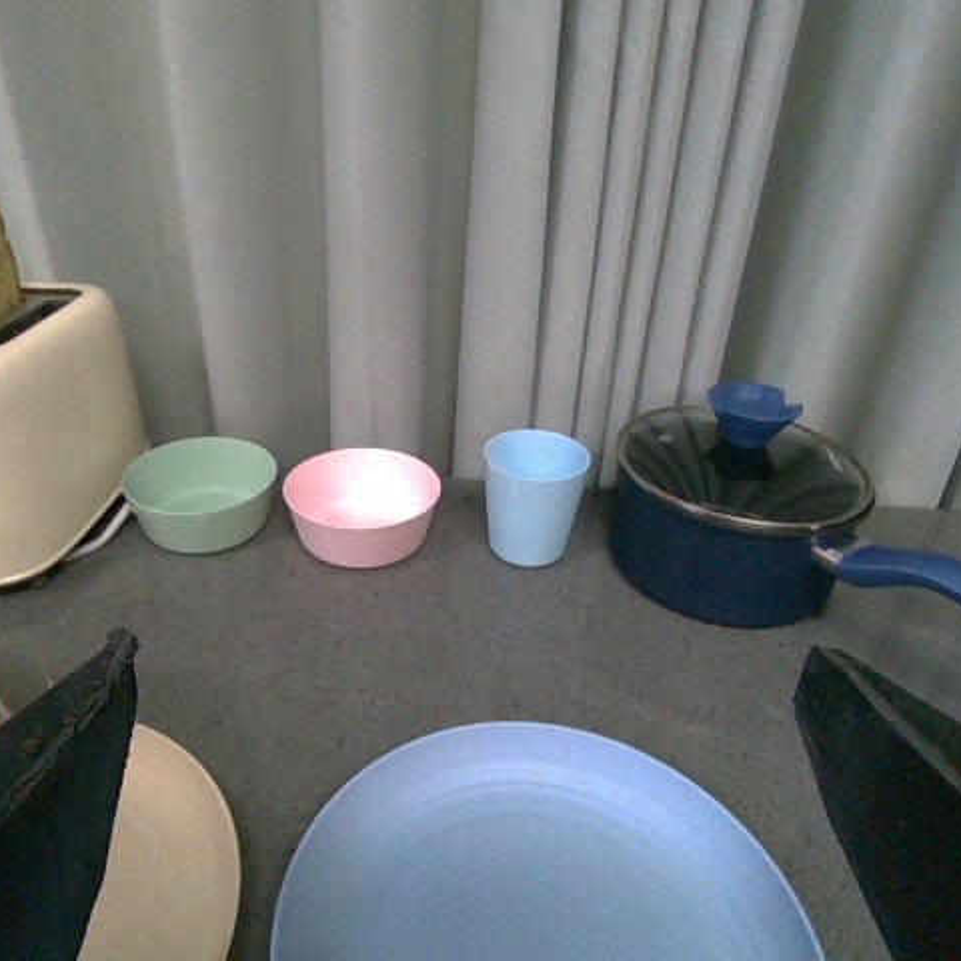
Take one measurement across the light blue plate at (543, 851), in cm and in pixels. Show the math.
Actual span ≈ 20.8 cm
Edges: (301, 841), (757, 841)
Span in the image = 757 - 301 = 456 px
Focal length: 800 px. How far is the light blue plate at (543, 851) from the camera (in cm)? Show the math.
Depth = focal length · actual span / span in the image = 800 · 20.8 / 456 = 36.5 cm
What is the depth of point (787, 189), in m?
0.574
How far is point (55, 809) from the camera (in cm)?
7.8
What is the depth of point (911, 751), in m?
0.081
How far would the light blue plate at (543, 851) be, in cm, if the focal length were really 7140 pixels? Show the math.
Depth = focal length · actual span / span in the image = 7140 · 20.8 / 456 = 325.7 cm
